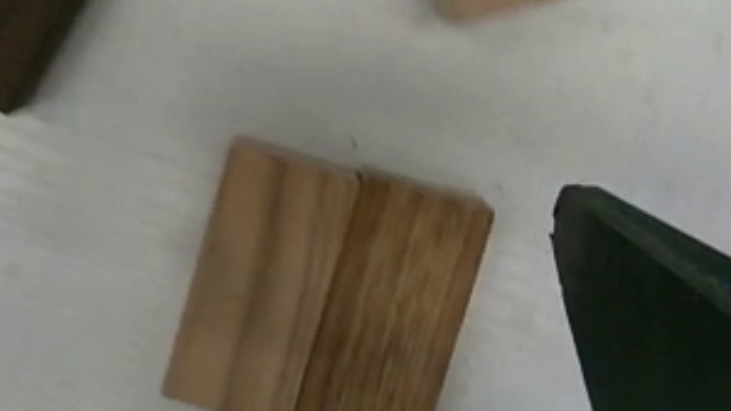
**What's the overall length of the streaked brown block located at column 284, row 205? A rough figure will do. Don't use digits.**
Six centimetres.

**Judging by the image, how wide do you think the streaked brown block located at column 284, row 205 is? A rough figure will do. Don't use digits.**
Three centimetres.

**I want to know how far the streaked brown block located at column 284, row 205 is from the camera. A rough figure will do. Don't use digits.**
Twenty-one centimetres.

